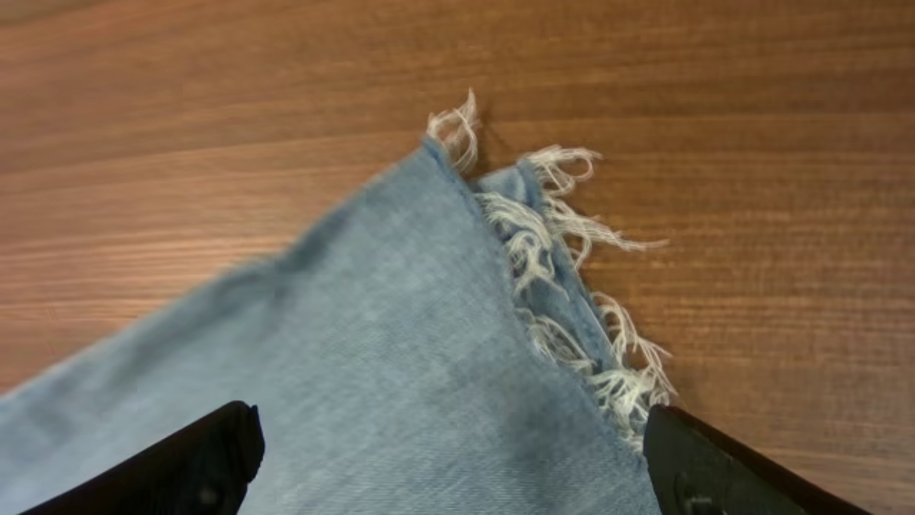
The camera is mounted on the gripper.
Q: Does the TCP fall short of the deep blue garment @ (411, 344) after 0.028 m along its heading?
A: yes
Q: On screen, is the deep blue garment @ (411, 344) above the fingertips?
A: yes
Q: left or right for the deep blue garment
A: left
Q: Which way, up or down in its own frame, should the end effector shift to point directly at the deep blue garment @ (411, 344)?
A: down
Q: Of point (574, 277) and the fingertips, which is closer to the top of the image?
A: point (574, 277)
